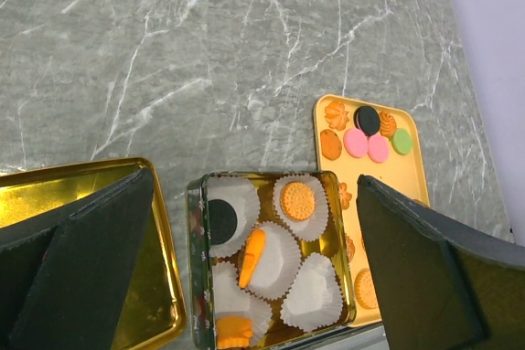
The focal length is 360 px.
Which object is closer to the gripper's fingertips in 3D space, the golden round cookie at pixel (298, 200) or the orange cookie at pixel (330, 143)? Format: JSON
=> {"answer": "golden round cookie"}
On which side of the yellow tray at pixel (154, 318) do the gripper's jaws appear in the photo, left or right? Format: JSON
=> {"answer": "right"}
Tell me whether the yellow tray at pixel (154, 318) needs to go down or up in the image to reach the orange cookie at pixel (330, 143). Format: JSON
=> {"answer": "up"}
Thinking about the orange cookie at pixel (330, 143), would the yellow tray at pixel (154, 318) need to go farther away from the camera or closer to the camera to end up in the same spot? Format: JSON
=> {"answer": "farther"}
